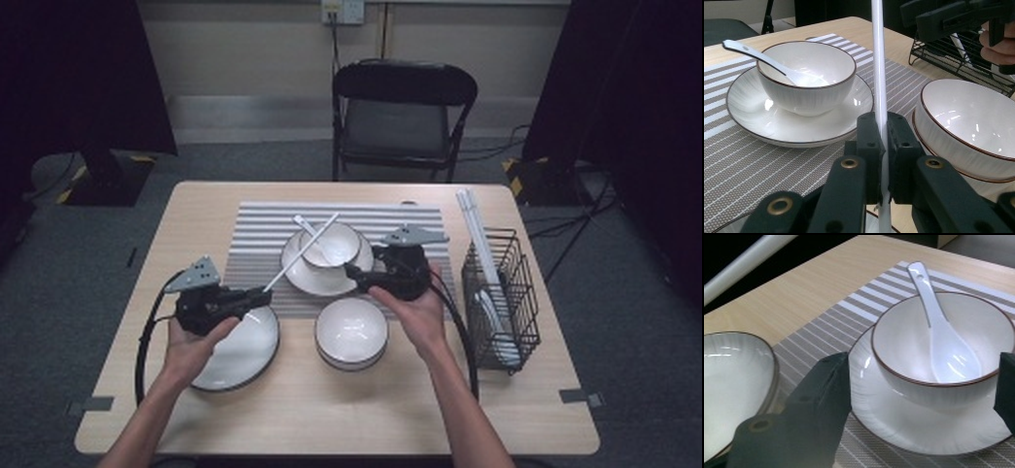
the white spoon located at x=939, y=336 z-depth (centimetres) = 24.0
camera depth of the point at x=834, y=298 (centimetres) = 42.1
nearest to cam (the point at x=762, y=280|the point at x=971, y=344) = point at x=971, y=344
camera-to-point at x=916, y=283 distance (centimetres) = 24.9
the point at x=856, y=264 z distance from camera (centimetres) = 48.9
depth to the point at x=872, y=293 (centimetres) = 41.0
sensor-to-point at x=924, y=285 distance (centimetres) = 24.7
